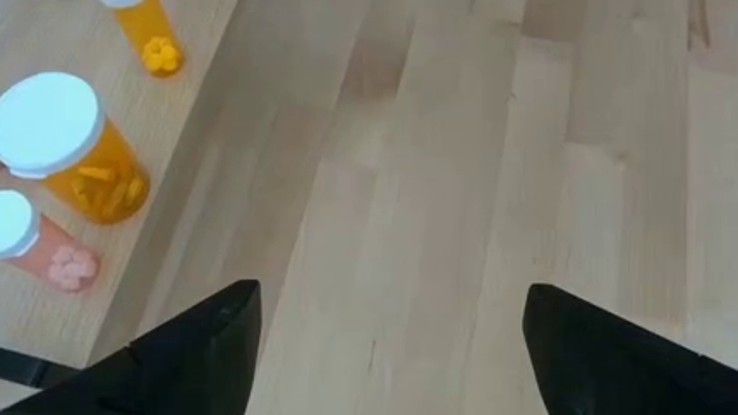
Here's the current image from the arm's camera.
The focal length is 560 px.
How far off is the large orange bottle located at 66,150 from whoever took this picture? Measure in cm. About 21.1 centimeters from the camera.
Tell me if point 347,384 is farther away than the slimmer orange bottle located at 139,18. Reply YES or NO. YES
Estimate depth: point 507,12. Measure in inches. The camera is 20.2 inches from point 507,12.
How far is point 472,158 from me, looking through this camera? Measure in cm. Its depth is about 45.2 centimeters.
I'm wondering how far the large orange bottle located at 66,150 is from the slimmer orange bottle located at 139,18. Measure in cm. Just about 9.0 centimeters.
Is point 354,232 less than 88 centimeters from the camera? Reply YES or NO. YES
